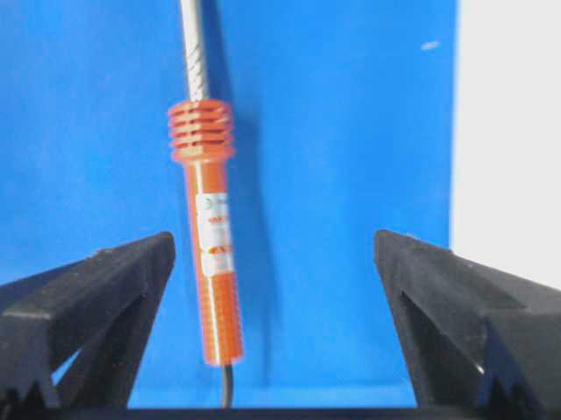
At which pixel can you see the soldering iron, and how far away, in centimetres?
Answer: column 211, row 254, 23.3 centimeters
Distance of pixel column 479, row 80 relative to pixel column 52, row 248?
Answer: 21.0 centimeters.
